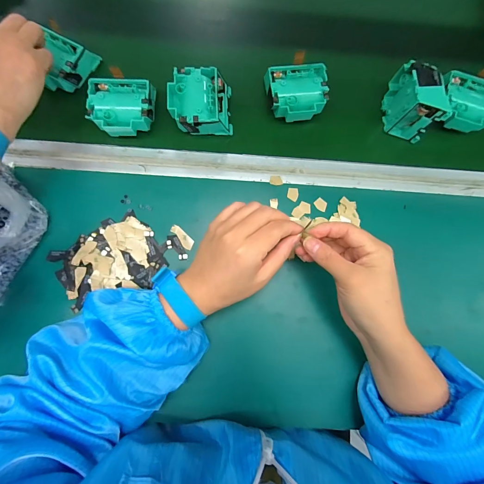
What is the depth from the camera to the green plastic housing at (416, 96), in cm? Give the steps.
Opposite edges: (413, 60), (413, 143)
Real size across the view: about 10.7 cm
Apparent size = 143 - 60 = 83 px
Focal length: about 290 px
Depth = focal length * real size / apparent size = 290 * 10.7 / 83 = 37.4 cm
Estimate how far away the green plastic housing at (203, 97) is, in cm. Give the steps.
Opposite edges: (201, 66), (201, 135)
Real size across the view: about 8.9 cm
Apparent size = 135 - 66 = 69 px
Depth = focal length * real size / apparent size = 290 * 8.9 / 69 = 37.4 cm
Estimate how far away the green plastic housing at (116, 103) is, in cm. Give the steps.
Opposite edges: (85, 107), (154, 107)
Real size across the view: about 9.0 cm
Apparent size = 154 - 85 = 69 px
Depth = focal length * real size / apparent size = 290 * 9.0 / 69 = 37.8 cm
